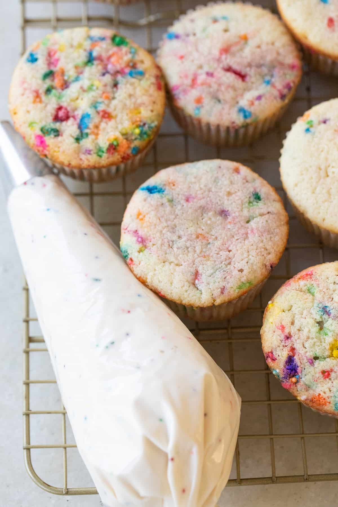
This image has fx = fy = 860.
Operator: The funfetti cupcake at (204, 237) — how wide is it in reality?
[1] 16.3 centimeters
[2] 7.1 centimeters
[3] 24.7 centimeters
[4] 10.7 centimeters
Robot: 2
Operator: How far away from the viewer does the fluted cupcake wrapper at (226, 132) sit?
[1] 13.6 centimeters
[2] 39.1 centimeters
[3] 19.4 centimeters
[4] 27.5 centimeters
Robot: 2
